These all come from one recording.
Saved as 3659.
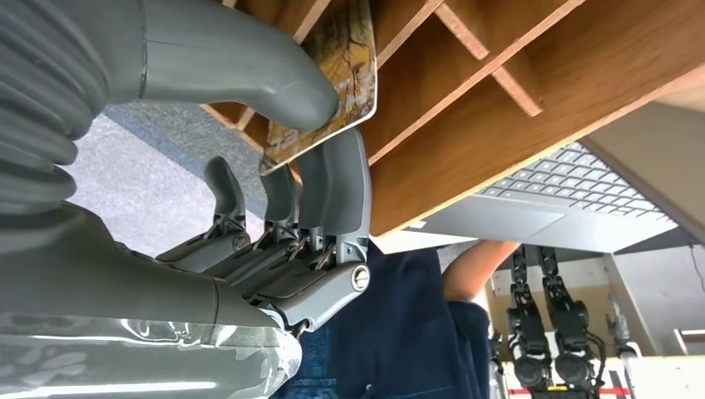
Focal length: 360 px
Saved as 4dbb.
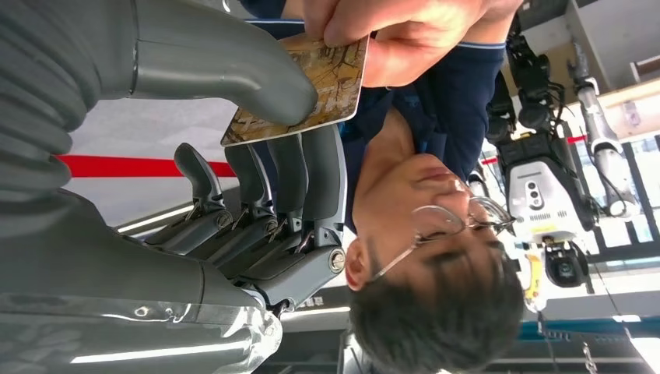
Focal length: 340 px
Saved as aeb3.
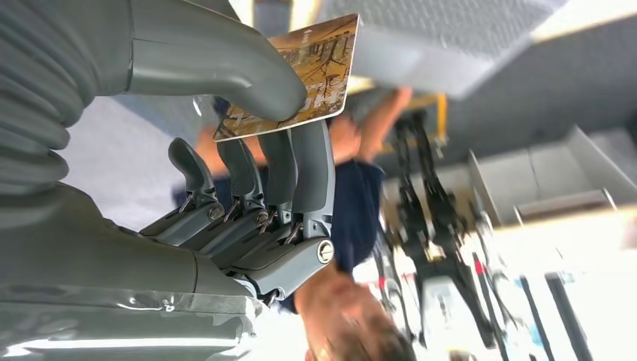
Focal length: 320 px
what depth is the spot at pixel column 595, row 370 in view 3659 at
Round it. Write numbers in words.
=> One hundred fifty-six centimetres
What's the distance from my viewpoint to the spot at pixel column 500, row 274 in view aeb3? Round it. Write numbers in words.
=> One hundred sixty-two centimetres
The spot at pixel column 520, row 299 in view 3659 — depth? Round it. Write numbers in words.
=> One hundred ninety-one centimetres
